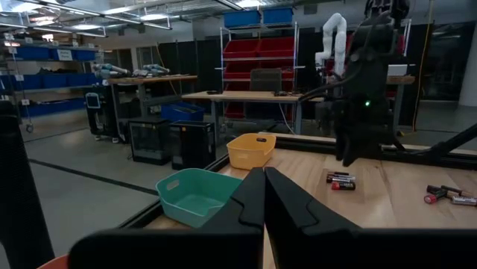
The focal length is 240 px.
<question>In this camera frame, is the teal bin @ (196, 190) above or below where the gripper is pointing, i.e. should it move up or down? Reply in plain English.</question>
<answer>In the wrist camera frame, the gripper points at the teal bin by going down.</answer>
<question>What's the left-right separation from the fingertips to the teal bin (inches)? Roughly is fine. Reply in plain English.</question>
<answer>In the left-right direction, the teal bin is displaced from the claw by 4 inches to the left.</answer>
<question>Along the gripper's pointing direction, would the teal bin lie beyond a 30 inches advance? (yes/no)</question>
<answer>no</answer>
